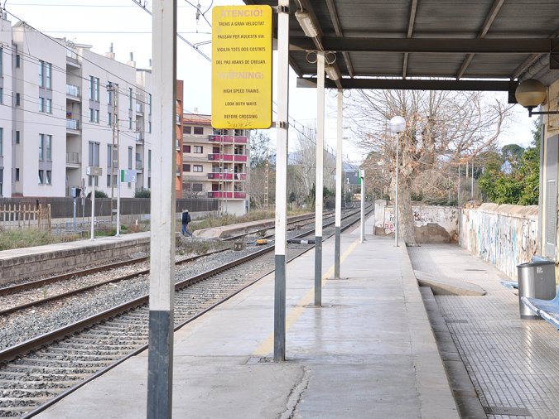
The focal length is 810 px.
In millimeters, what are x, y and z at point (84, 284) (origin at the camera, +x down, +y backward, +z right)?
(1741, -18705, -4539)

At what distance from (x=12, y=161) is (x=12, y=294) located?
42203mm

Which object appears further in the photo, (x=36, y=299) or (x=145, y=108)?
(x=145, y=108)

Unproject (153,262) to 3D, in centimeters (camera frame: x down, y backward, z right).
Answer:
(30, -448, -70)

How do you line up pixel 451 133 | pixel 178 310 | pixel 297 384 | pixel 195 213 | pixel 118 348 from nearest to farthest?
pixel 297 384 → pixel 118 348 → pixel 178 310 → pixel 451 133 → pixel 195 213

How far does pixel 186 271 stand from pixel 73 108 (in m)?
48.3

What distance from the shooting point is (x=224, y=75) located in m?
7.52

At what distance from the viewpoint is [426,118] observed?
99.3 ft

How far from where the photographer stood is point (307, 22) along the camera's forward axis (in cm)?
1029

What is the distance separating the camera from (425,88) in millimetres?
15274

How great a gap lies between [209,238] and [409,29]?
24.6 m

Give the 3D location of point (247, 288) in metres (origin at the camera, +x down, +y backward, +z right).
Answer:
(1.47, -15.06, -0.60)

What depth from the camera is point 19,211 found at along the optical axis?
33634 mm

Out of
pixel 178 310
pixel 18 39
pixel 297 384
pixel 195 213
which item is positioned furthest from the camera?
pixel 195 213

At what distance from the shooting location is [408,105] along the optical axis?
1205 inches

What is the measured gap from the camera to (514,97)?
15.6 m

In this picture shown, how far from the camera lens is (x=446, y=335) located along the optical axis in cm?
1070

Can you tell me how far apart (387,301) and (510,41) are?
4.35 m

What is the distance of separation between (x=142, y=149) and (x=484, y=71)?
67.0 meters

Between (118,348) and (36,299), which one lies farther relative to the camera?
(36,299)

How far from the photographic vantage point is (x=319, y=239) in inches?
505

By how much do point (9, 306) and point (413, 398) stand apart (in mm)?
10054
